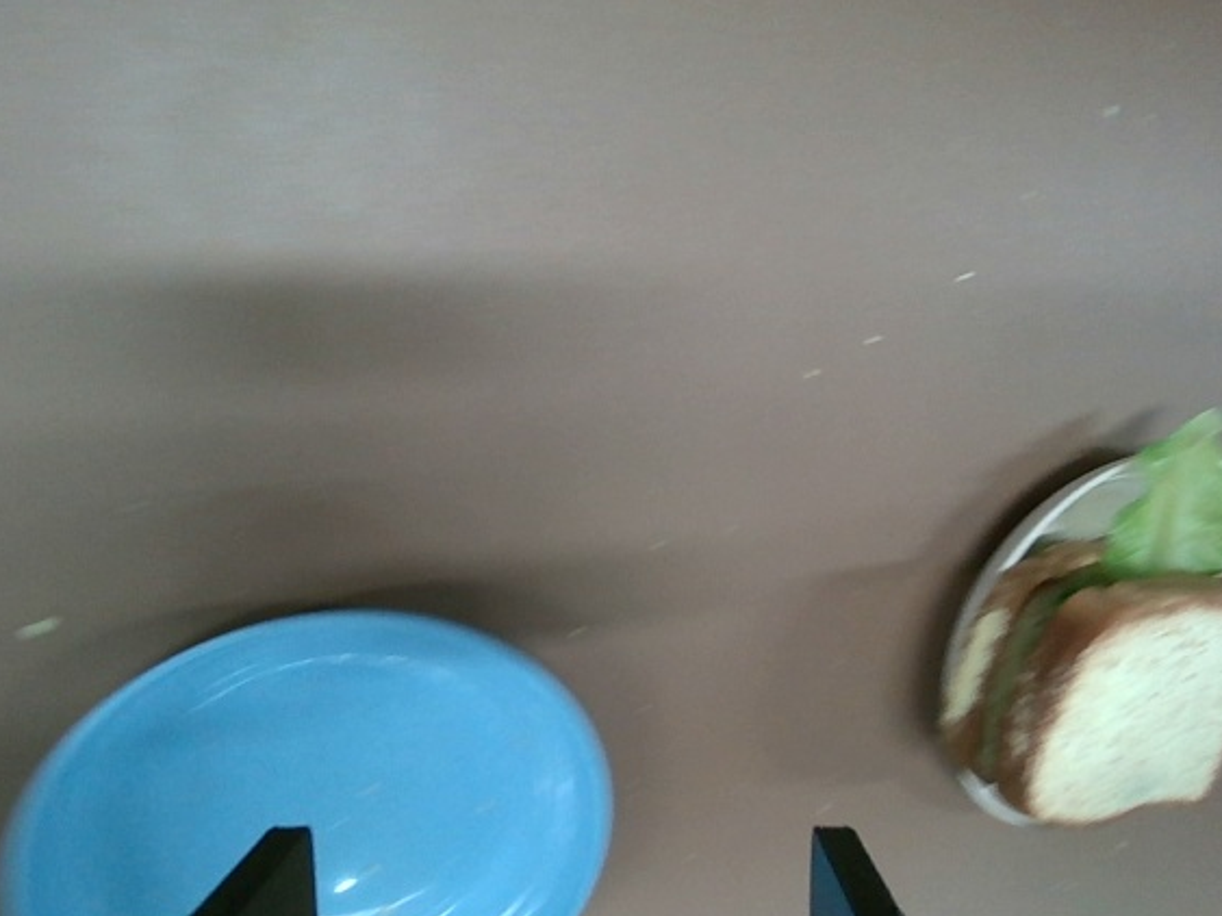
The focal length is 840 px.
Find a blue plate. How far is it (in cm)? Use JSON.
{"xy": [441, 765], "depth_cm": 32.2}
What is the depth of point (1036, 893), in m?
0.484
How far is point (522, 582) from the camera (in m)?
0.318
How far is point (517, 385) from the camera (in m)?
0.293
